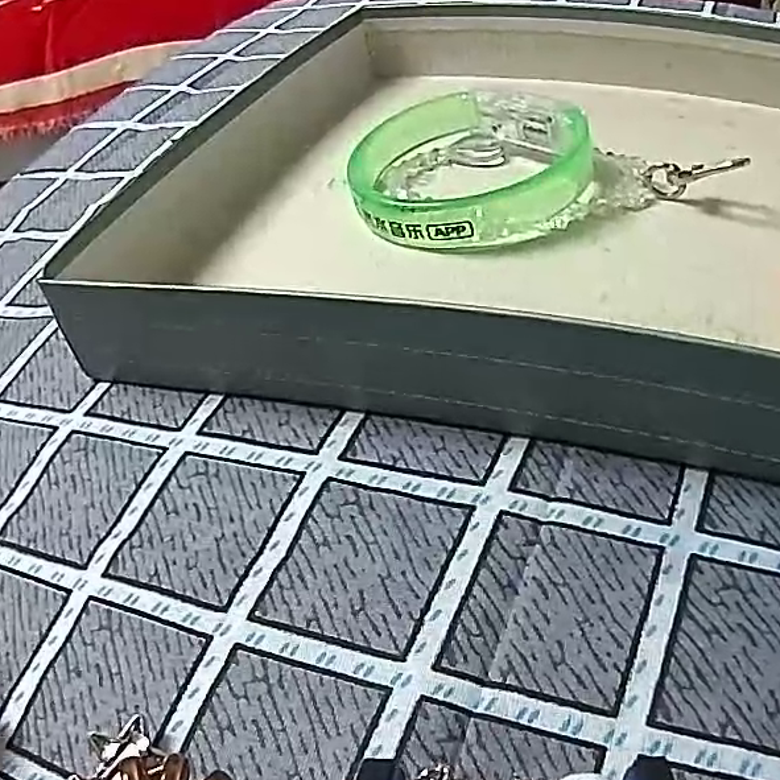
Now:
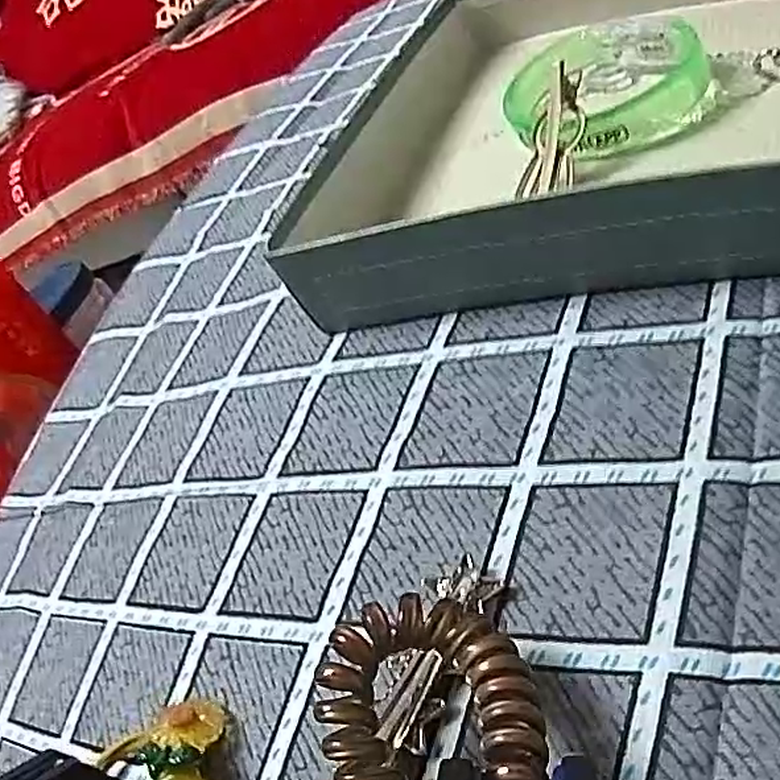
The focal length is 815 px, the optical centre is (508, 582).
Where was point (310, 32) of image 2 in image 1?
[246, 2]
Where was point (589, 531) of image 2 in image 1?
[279, 721]
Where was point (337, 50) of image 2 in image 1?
[245, 34]
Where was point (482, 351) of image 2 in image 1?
[232, 453]
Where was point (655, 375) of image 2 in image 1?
[405, 541]
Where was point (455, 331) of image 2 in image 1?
[214, 419]
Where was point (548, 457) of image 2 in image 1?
[260, 612]
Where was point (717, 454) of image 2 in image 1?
[445, 665]
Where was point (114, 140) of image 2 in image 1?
[30, 59]
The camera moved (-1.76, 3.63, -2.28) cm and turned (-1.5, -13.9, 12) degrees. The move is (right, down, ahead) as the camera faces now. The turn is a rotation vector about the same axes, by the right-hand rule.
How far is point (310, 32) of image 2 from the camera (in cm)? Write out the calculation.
Match in image 1: (246, 2)
Lens distortion: too large to triangulate
Depth by eye ≈ 94.0 cm
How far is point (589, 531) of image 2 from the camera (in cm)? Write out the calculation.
Match in image 1: (279, 721)
Lens distortion: too large to triangulate
Depth by eye ≈ 16.9 cm
